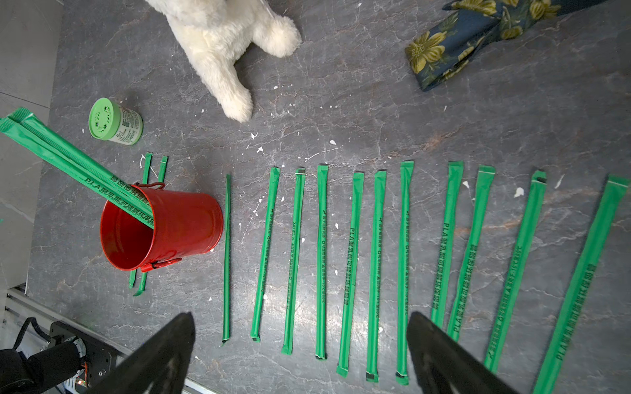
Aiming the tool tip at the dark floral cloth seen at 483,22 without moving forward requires 17.9 centimeters to the right and 13.6 centimeters up.
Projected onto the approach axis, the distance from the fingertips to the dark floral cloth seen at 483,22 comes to 21.2 centimeters.
